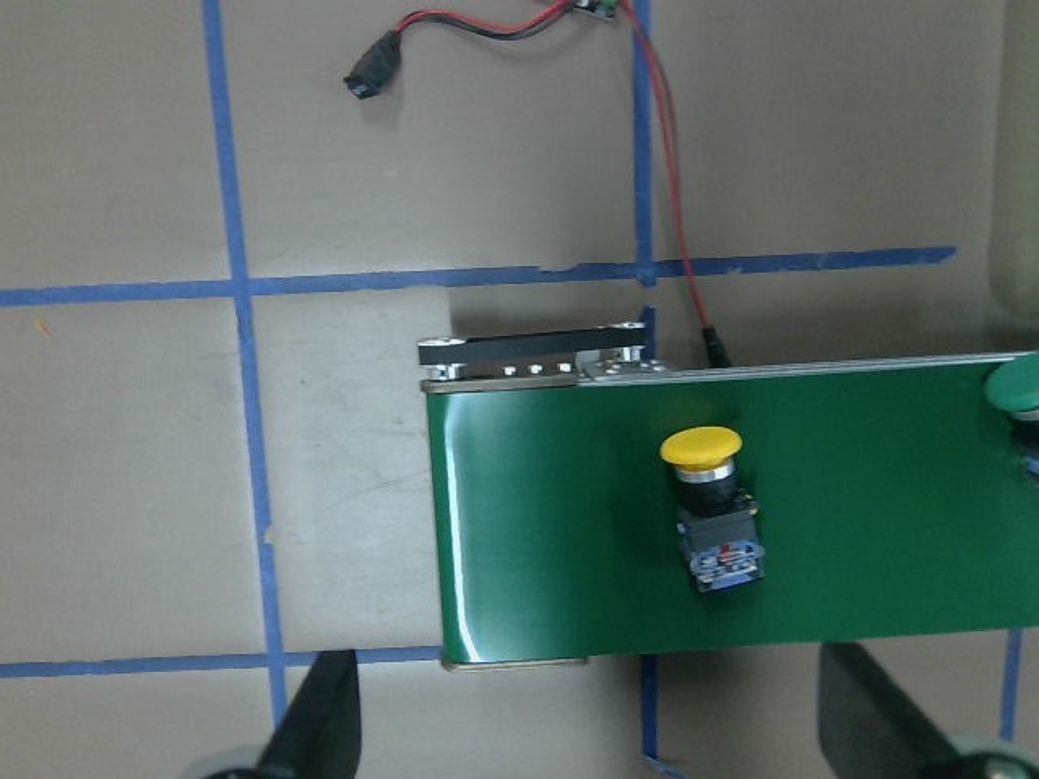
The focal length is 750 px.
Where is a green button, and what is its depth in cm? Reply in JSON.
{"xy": [1012, 388], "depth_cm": 38.5}
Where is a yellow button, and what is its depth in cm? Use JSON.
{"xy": [698, 447], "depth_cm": 37.6}
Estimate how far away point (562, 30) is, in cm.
42.1
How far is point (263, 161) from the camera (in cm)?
43.0
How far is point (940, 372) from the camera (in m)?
0.39
